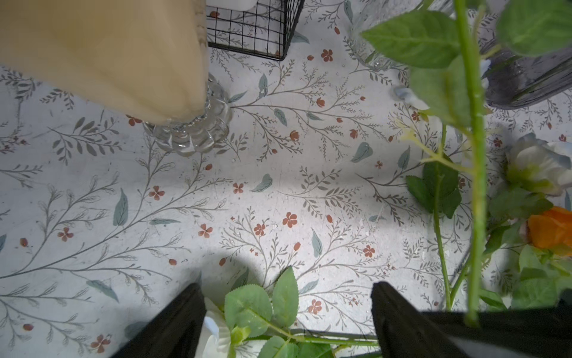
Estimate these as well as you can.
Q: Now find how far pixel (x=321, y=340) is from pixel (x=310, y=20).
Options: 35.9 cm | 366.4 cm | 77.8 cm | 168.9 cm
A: 35.9 cm
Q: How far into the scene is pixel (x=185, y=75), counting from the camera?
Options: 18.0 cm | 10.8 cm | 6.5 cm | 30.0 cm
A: 10.8 cm
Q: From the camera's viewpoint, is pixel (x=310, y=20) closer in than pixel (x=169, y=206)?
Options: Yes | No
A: No
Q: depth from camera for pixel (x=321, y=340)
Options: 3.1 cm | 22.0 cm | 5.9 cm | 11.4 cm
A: 22.0 cm
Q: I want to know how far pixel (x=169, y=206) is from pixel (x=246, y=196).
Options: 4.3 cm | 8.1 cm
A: 8.1 cm
